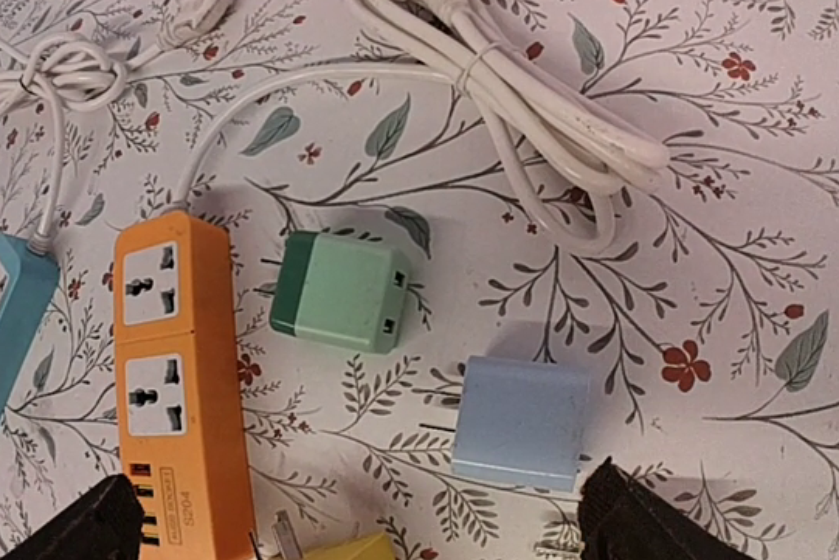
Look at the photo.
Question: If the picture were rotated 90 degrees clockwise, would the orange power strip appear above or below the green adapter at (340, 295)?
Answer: Above.

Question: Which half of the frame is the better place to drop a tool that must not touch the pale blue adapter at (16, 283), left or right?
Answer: Right.

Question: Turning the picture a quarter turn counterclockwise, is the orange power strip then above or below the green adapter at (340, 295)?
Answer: Below.

